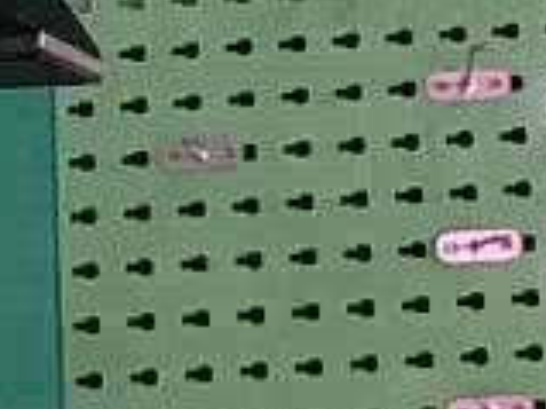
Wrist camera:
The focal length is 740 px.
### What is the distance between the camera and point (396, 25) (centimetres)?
71.9 cm

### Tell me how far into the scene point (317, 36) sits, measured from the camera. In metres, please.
0.732 m

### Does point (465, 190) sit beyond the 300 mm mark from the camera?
yes

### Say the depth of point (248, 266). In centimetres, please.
74.4 cm

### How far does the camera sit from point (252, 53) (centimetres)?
74.1 cm

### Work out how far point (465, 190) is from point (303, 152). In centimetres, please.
16.4 cm

